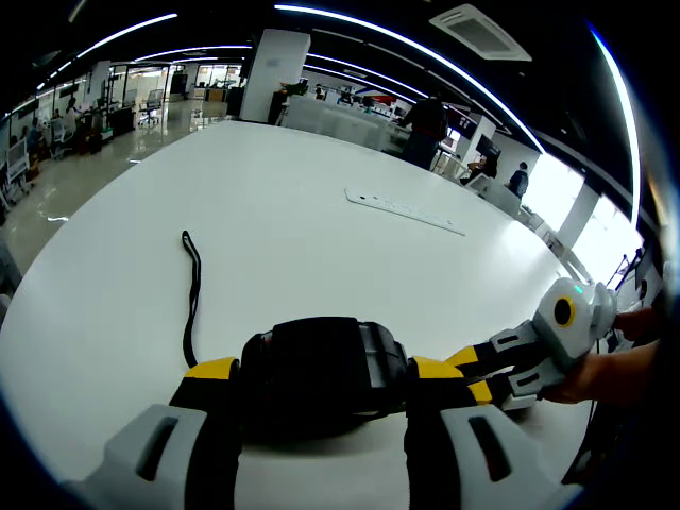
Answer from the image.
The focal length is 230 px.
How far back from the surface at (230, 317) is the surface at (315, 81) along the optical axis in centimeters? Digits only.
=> 464.0
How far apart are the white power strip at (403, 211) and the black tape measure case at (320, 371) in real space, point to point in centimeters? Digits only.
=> 39.8
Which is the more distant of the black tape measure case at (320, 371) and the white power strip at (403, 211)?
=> white power strip
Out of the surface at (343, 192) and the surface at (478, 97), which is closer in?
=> surface at (343, 192)
